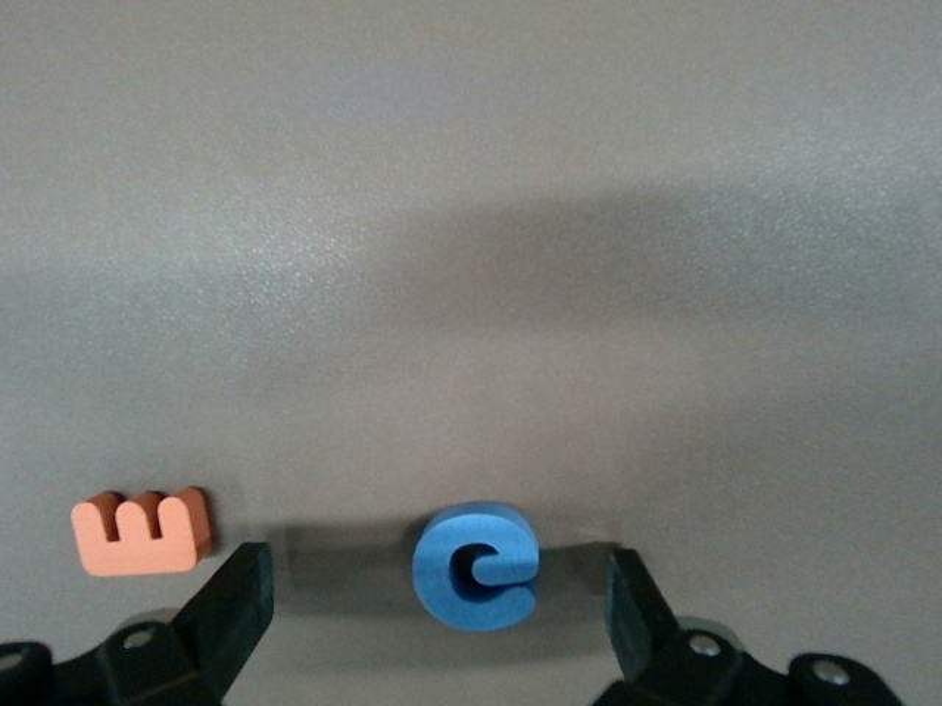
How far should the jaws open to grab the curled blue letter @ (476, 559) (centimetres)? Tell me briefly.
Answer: In reality, the curled blue letter @ (476, 559) is 3.1 centimetres wide.
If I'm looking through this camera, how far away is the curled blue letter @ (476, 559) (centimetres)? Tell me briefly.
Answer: The estimated depth of the curled blue letter @ (476, 559) from the camera is 14.1 centimetres.
